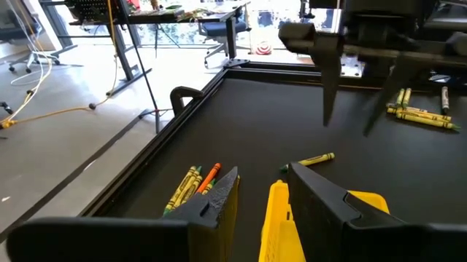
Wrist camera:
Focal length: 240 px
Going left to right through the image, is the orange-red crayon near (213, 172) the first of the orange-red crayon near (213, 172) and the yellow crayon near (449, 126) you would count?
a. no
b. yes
b
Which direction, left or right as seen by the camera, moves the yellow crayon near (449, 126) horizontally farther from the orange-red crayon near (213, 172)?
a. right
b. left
a
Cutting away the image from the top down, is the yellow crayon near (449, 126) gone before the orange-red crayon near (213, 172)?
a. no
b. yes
b
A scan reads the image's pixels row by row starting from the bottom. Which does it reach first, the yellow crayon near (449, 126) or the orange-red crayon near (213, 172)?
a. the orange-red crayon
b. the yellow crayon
a
